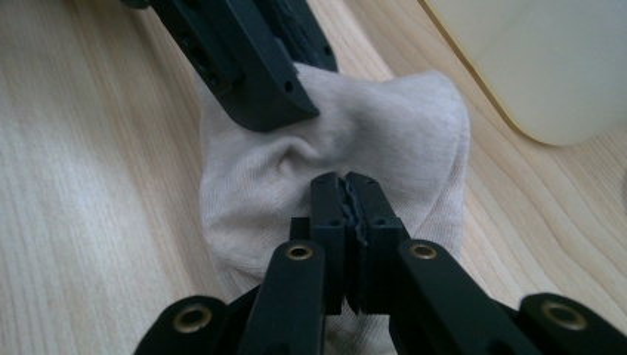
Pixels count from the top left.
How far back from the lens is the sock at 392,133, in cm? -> 8.4cm.
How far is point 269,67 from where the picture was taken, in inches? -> 2.9in.
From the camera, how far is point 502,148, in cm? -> 14.9cm.
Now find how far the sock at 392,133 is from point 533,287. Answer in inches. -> 3.8in.
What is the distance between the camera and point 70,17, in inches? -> 5.1in.
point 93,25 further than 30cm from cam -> Nope.
